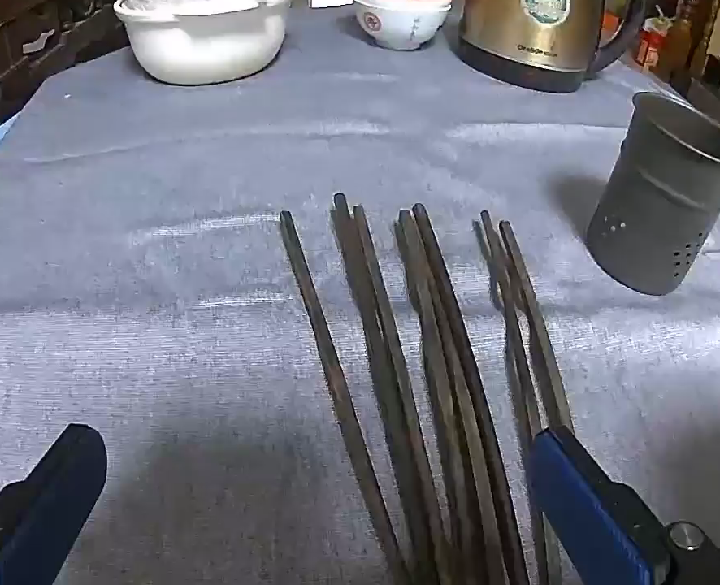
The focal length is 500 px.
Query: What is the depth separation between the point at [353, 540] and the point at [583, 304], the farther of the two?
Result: roughly 92 millimetres
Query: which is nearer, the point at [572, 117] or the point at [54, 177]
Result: the point at [54, 177]
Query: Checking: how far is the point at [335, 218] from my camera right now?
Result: roughly 294 millimetres
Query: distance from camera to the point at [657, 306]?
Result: roughly 264 millimetres
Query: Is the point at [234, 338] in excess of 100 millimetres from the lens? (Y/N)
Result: Y
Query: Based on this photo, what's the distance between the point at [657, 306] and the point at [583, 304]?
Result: roughly 55 millimetres
